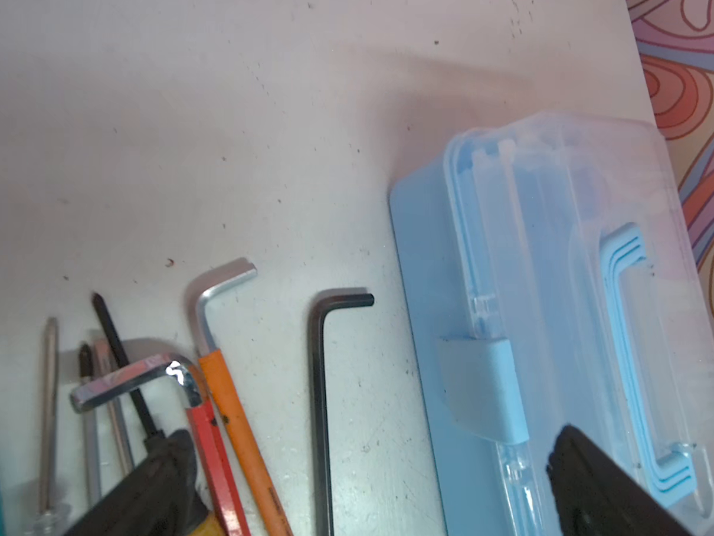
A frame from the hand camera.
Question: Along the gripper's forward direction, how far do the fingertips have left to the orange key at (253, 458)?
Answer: 6.9 centimetres

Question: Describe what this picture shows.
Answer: A pale tabletop holds several screwdrivers and hex keys on the left and a light blue plastic case with a clear lid and a handle on the right, with dark gripper fingertips at the bottom edge.

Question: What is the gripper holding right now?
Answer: The gripper doesn't appear to be holding anything.

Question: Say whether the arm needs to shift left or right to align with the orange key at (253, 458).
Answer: Left

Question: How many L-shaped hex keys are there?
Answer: Three hex keys.

